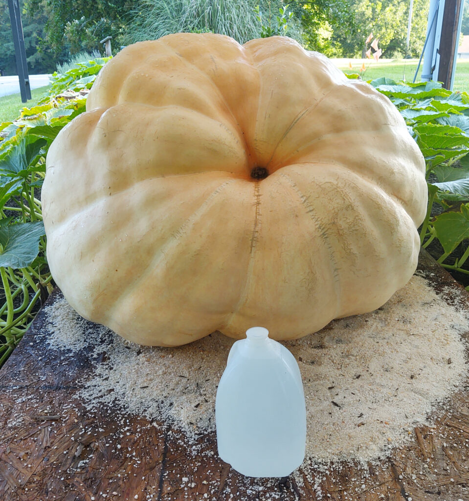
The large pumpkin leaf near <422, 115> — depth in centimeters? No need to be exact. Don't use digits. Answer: Two hundred six centimetres.
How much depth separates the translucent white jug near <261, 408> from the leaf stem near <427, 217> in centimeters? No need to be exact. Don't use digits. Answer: Seventy-seven centimetres.
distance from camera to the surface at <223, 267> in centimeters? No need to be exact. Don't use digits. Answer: One hundred thirty-six centimetres.
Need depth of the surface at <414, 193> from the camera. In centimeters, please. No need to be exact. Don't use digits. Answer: One hundred fifty-one centimetres.
